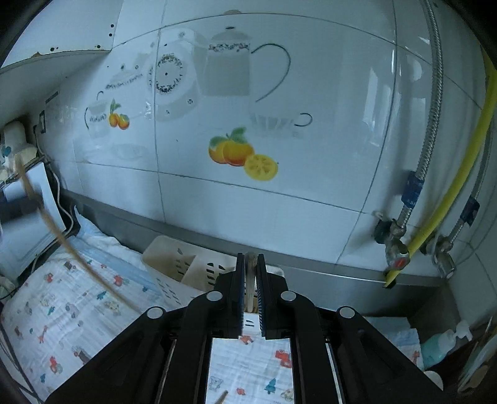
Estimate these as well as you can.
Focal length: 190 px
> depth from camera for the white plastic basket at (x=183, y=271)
29.5 cm.
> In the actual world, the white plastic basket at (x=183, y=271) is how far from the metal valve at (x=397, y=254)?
Looks like 32.1 cm.
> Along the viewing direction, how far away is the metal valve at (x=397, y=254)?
18.4 cm, roughly.
